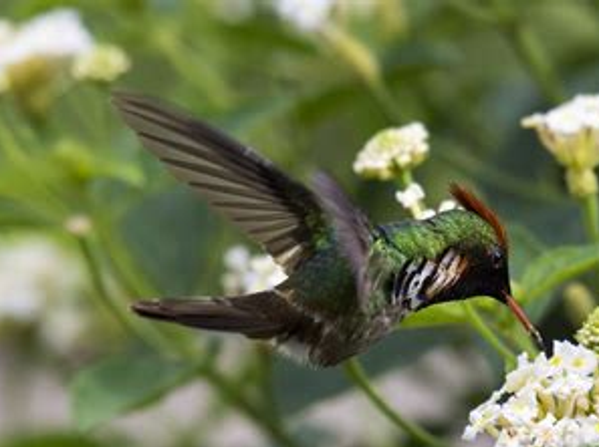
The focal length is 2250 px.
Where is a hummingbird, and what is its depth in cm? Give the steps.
Pixel: (319, 246)
Opposite edges: (113, 101), (541, 339)
Size in the image = sqrt((541 - 113)**2 + (339 - 101)**2) = 490 px
Physical size ~ 8.1 cm
Depth = focal length * physical size / size in the image = 2250 * 8.1 / 490 = 37.2 cm
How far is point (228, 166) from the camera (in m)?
0.356
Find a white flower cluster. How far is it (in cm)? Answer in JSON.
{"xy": [591, 385], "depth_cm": 35.5}
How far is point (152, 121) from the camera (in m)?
0.356
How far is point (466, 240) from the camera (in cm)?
37.5
